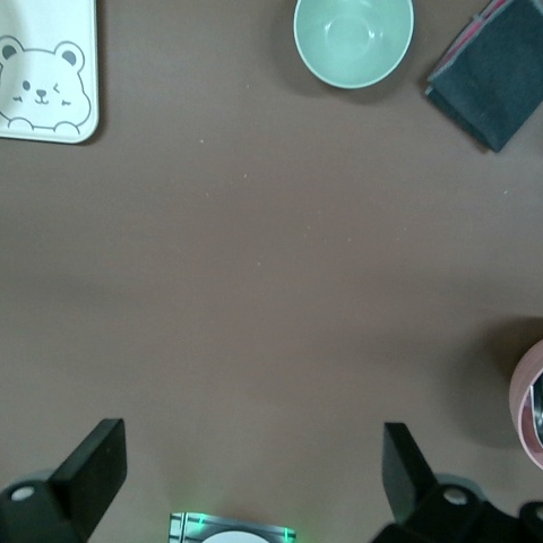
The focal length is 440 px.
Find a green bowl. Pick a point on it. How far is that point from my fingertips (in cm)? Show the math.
Where the fingertips would meet: pixel (258, 432), depth ≈ 16.4 cm
Green bowl: pixel (353, 42), depth ≈ 47.9 cm
Ahead = object depth − fingertip depth = 47.9 − 16.4 = 31.5 cm
Right of the fingertips ≈ 8.4 cm
Down from the fingertips ≈ -31.4 cm
Distance = √(ahead² + right² + down²) = √(31.5² + 8.4² + (-31.4)²) = 45.3 cm
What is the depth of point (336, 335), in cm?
58.6
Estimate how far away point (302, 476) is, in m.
0.648
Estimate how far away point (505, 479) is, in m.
0.638
